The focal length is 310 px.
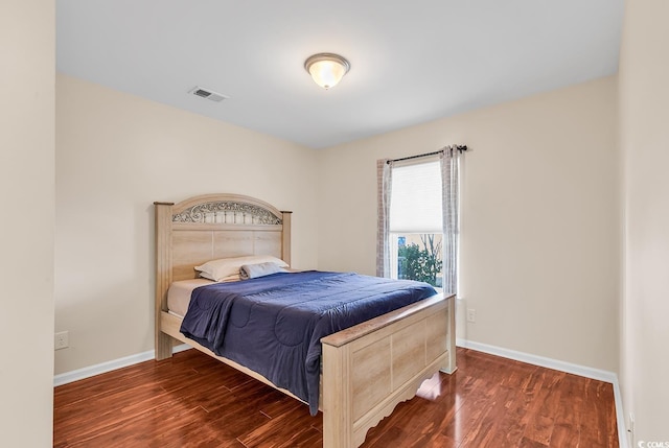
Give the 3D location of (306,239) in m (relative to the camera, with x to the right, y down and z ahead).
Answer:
(-0.42, 0.24, 4.78)

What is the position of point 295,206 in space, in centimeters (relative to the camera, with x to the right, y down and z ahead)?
(-58, -26, 462)

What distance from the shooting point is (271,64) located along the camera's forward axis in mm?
2445

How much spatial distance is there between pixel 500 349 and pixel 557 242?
3.90ft

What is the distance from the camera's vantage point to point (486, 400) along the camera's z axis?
2.30 m

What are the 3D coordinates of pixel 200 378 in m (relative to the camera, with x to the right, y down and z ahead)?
(-1.16, 1.34, 2.70)

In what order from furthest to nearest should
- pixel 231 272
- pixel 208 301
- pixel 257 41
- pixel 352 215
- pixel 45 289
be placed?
pixel 352 215, pixel 231 272, pixel 208 301, pixel 257 41, pixel 45 289

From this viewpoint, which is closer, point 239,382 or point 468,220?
point 239,382

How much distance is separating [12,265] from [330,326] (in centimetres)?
142

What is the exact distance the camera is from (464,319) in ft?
11.1

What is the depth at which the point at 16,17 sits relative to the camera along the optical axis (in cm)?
114

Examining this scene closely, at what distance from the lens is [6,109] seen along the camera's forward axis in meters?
1.12

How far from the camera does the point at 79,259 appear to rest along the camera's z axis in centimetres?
269

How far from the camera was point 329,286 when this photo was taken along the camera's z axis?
2795 mm

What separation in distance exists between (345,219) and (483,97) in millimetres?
2315

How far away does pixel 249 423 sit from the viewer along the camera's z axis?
2.06 meters

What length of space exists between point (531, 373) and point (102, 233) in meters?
4.03

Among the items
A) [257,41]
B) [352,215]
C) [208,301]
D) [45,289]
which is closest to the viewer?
[45,289]

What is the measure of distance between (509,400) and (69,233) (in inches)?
148

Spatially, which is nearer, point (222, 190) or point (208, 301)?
point (208, 301)

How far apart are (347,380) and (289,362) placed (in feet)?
1.25

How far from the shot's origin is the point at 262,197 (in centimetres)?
419

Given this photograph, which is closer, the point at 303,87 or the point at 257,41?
the point at 257,41
